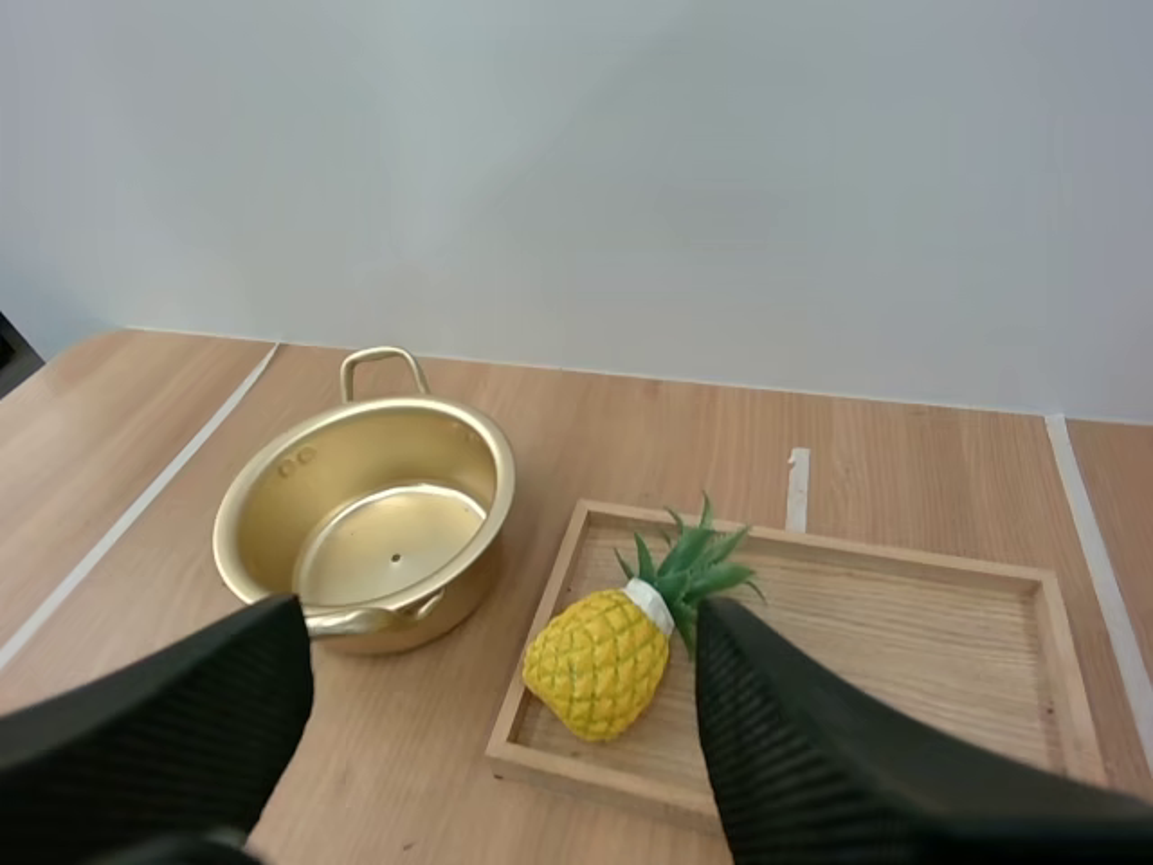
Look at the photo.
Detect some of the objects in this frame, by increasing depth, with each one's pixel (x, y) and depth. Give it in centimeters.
1. yellow toy pineapple: [600, 662], 31.0 cm
2. wooden tray: [980, 653], 35.1 cm
3. gold metal pot: [384, 518], 46.2 cm

